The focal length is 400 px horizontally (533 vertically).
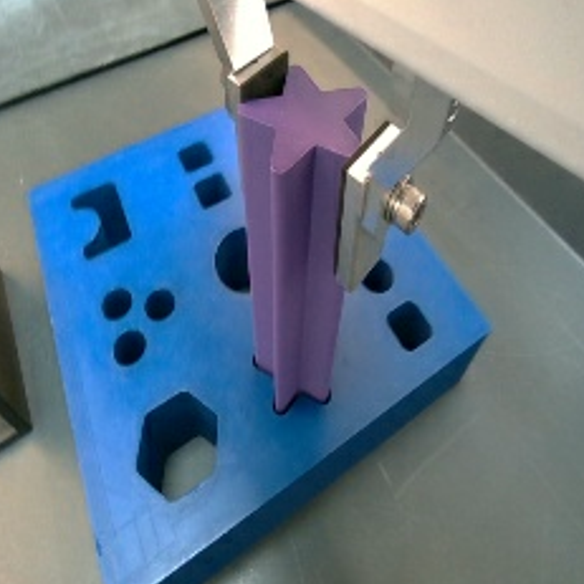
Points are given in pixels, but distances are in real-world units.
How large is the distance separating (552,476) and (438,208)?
182mm

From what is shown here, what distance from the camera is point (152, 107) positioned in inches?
16.07

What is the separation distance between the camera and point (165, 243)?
0.858 feet

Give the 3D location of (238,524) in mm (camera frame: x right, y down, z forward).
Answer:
(-25, 84, 187)

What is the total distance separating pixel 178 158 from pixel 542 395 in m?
0.29

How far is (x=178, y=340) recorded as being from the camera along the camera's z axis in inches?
9.00

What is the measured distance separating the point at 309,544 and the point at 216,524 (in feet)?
0.22

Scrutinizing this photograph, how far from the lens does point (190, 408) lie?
227 millimetres

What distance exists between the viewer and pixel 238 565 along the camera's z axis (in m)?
0.22

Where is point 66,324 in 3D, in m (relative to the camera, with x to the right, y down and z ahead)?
(-0.134, 0.015, 0.231)

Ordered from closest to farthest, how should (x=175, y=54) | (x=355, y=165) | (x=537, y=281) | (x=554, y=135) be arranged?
(x=554, y=135) → (x=355, y=165) → (x=537, y=281) → (x=175, y=54)

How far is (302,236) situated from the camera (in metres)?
0.14

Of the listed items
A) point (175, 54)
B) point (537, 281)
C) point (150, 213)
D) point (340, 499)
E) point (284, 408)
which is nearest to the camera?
point (284, 408)

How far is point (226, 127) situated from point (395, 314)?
0.18m

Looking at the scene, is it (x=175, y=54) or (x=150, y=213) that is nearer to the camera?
(x=150, y=213)

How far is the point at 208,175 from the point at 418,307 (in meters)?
0.17

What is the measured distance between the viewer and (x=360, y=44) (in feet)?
1.55

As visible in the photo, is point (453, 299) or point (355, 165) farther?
point (453, 299)

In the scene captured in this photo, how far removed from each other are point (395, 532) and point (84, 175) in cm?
28.1

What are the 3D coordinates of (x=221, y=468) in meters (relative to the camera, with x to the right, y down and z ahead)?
(-0.035, 0.066, 0.195)

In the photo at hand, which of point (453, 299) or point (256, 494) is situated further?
point (453, 299)

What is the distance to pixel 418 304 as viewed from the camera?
9.68 inches

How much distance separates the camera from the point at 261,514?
19.7 cm
